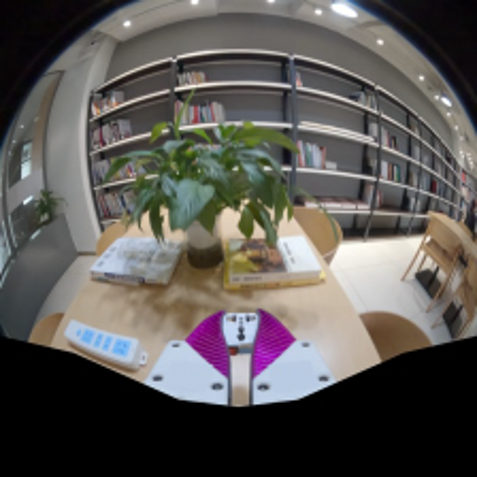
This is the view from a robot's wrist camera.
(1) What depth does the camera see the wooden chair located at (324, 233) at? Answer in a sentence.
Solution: I'd say 78.6 centimetres.
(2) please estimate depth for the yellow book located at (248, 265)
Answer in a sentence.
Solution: Its depth is about 41.3 centimetres.
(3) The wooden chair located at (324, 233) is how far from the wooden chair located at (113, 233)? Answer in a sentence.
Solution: I'd say 98.7 centimetres.
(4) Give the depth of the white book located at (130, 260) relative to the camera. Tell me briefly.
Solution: Somewhere near 44.1 centimetres.
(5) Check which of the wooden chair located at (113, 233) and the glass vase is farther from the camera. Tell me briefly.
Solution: The wooden chair.
